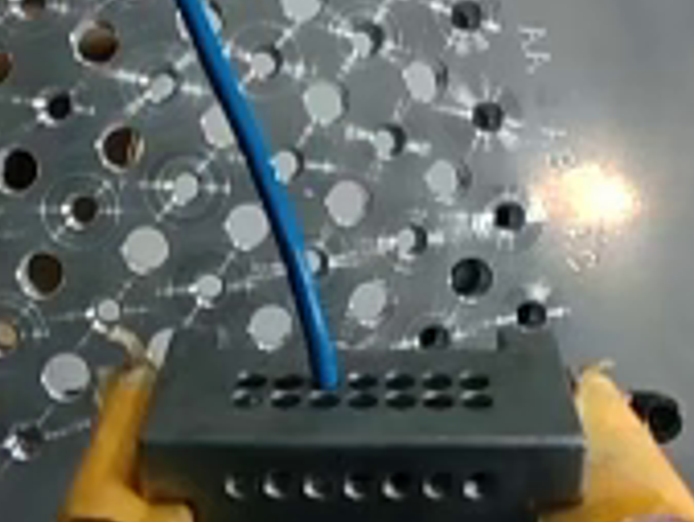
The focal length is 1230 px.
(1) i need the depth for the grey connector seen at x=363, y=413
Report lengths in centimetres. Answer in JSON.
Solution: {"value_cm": 11.0}
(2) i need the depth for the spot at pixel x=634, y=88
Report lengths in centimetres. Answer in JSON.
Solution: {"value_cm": 24.3}
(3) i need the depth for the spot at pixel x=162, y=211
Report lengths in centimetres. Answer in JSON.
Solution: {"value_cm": 23.3}
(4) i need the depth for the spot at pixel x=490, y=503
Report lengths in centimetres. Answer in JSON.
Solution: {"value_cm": 10.8}
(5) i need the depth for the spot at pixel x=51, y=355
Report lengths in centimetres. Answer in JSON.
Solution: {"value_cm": 23.2}
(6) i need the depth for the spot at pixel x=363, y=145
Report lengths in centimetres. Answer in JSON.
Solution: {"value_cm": 23.7}
